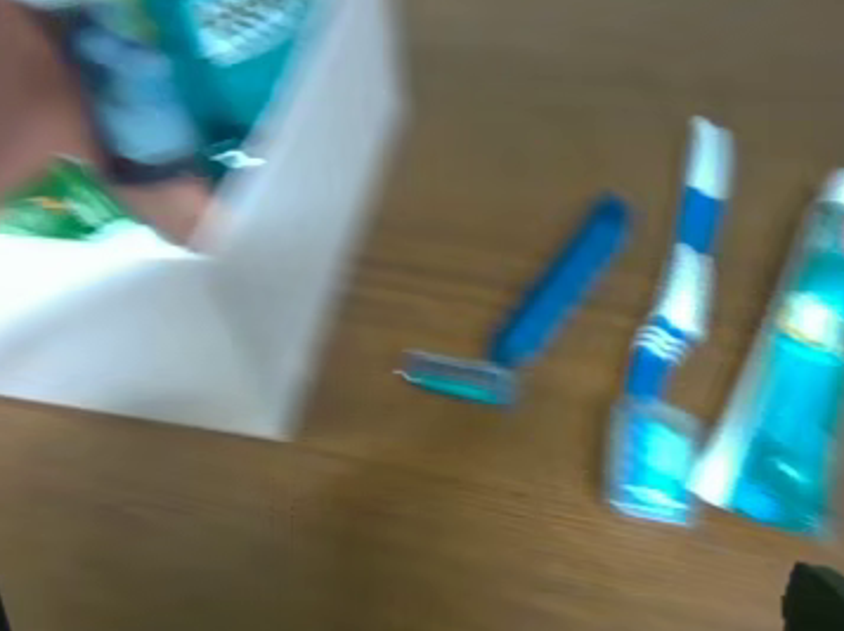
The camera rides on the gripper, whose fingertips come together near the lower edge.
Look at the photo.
Q: Along the approach direction, how far must the gripper still advance to reach the blue razor at (474, 381), in centimeters?
A: 16.2 cm
Q: Need the left-right offset of the blue-and-white toothbrush at (653, 433) wrt the fingertips. (Unit: centimeters)
A: Right by 8.5 cm
Q: If the hand keeps moving straight where it points, how far until the fingertips are level with the blue-and-white toothbrush at (653, 433), in centimeters?
A: 13.1 cm
Q: how far is the blue razor at (474, 381) off the gripper centerline, left or right, in centimeters?
A: Right by 3.3 cm
